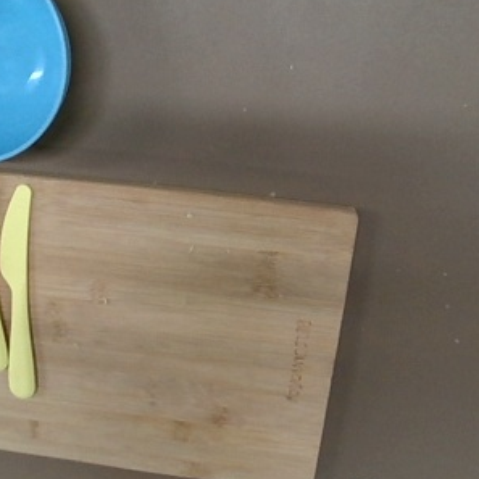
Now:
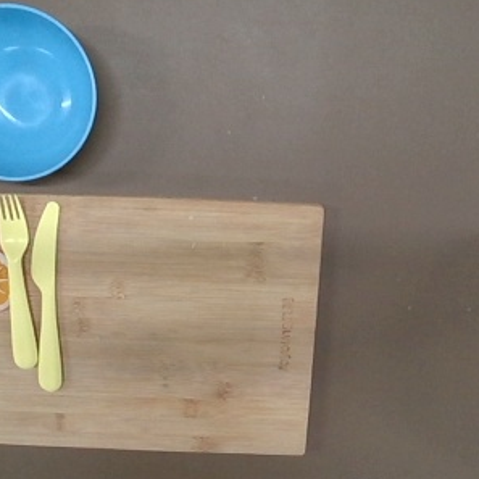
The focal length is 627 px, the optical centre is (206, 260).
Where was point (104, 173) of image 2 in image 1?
[87, 150]
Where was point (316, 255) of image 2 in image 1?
[344, 272]
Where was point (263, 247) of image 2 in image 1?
[277, 258]
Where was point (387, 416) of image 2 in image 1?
[414, 462]
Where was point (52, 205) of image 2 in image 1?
[23, 189]
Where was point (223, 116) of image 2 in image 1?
[238, 89]
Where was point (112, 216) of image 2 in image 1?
[94, 207]
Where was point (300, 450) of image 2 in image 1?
out of view
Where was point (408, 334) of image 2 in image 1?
[451, 373]
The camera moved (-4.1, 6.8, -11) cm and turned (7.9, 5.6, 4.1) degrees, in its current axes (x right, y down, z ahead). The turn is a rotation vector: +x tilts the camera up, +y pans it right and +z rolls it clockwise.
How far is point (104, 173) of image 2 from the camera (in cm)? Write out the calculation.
Match in image 1: (87, 150)
Lens distortion: small
Without the rotation = (87, 150) rotated by (-7.9, -5.6, -4.1) degrees = (20, 247)
Disparity in x = 20 − 104 = -84 px
Pixels from centre = 20 − 206 = -186 px
Depth = (focal length × move right − pixels from centre × move ahead) ÷ disparity = (627 × (-4.1) − (-186) × (-11)) ÷ (-84) = (-2570.7 − 2046) ÷ (-84) = -4616.7 ÷ (-84) = 55.0 cm
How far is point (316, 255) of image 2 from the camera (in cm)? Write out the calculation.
Match in image 1: (344, 272)
Lens distortion: small
Without the rotation = (344, 272) rotated by (-7.9, -5.6, -4.1) degrees = (286, 351)
Disparity in y = 351 − 255 = 96 px
Pixels from centre = 351 − 260 = 91 px
Depth = (focal length × move down − pixels from centre × move ahead) ÷ disparity = (627 × 6.8 − 91 × (-11)) ÷ 96 = (4263.6 − (-1001)) ÷ 96 = 5264.6 ÷ 96 = 54.8 cm
